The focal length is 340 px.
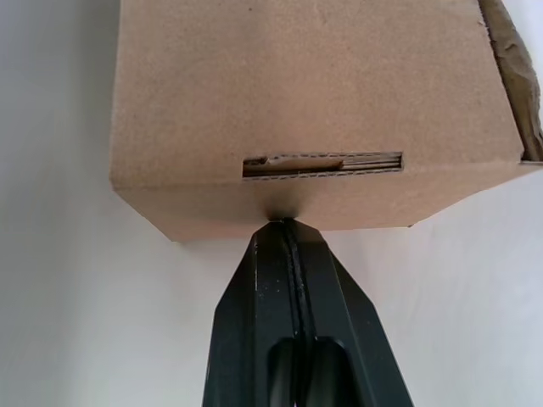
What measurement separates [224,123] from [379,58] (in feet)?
0.132

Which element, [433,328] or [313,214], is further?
[433,328]

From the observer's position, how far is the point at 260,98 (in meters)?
0.071

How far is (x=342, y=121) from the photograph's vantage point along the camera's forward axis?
0.072 metres

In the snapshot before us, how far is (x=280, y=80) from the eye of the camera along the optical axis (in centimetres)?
7.3

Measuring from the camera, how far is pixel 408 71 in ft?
0.257

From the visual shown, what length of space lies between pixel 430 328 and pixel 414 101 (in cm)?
8.3

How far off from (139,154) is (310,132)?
34mm

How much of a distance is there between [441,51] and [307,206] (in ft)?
0.163

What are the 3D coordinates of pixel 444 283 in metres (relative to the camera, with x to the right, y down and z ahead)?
(0.065, 0.029, 0.121)

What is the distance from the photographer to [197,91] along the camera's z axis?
0.229 feet

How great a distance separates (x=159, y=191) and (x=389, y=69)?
59mm

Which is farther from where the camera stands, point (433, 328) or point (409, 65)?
point (433, 328)

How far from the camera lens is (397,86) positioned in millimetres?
77

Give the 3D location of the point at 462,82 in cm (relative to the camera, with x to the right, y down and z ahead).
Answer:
(4.6, -2.9, 7.9)

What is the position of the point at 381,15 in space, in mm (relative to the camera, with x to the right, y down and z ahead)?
(28, -46, 81)

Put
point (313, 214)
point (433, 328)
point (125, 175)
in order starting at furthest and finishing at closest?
point (433, 328), point (313, 214), point (125, 175)

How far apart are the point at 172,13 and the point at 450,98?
66 mm

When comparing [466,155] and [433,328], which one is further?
[433,328]

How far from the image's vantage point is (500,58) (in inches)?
3.15

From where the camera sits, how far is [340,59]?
76mm

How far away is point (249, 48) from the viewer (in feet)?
0.240

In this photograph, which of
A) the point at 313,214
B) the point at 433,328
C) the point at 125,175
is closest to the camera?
the point at 125,175
